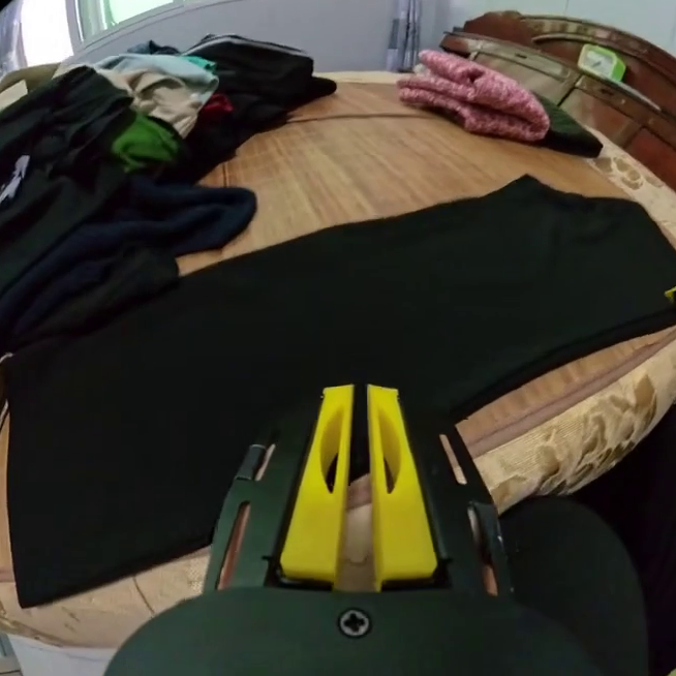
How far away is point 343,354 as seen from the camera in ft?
0.90

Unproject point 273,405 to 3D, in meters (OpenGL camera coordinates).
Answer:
(-0.057, -0.058, -0.247)

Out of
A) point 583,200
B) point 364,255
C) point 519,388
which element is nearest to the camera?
point 519,388

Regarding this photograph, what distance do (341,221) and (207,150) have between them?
333mm

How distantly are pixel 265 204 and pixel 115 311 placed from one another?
10.69 inches

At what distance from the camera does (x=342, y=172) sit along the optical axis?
1.659 feet

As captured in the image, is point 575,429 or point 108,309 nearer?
point 575,429

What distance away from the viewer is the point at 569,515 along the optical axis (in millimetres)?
181

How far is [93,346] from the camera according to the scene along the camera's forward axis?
295 mm

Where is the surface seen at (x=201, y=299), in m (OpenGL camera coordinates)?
(-0.156, 0.049, -0.318)

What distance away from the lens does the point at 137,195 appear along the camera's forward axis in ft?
1.27

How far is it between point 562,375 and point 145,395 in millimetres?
432

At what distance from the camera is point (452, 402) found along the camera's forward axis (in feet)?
0.78

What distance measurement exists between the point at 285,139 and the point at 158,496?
0.75 m

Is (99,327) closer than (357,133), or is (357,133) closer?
(99,327)

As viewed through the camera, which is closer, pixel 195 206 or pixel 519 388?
pixel 519 388

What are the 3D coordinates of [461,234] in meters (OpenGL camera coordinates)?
(0.162, 0.145, -0.367)

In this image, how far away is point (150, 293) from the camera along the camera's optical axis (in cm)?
31.8

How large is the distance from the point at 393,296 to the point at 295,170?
1.228 feet

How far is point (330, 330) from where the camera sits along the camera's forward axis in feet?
0.95

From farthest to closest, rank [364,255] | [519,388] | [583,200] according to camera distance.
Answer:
1. [583,200]
2. [364,255]
3. [519,388]

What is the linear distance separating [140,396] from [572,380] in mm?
450

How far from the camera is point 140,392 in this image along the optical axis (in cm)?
25.6
